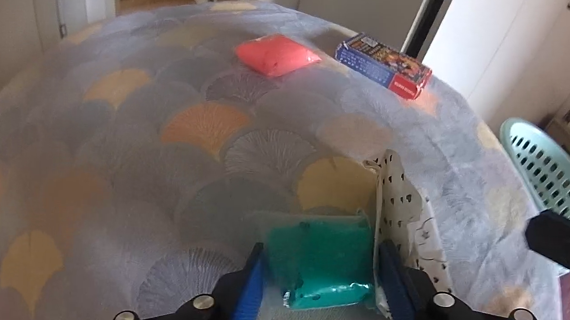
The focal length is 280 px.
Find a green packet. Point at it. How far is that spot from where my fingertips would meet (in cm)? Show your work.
Where the fingertips would meet: at (324, 252), depth ~ 13.1 cm
Green packet: at (319, 256), depth ~ 11.2 cm
Ahead = object depth - fingertip depth = 11.2 - 13.1 = -1.9 cm
Right of the fingertips ~ -0.2 cm
Down from the fingertips ~ -0.3 cm
Total distance = sqrt(ahead**2 + right**2 + down**2) = sqrt((-1.9)**2 + (-0.2)**2 + (-0.3)**2) = 1.9 cm
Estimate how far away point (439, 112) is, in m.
0.25
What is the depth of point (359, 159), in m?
0.18
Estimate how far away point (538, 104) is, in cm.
124.9
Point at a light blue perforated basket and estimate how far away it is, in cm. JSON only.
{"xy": [556, 184], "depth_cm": 38.7}
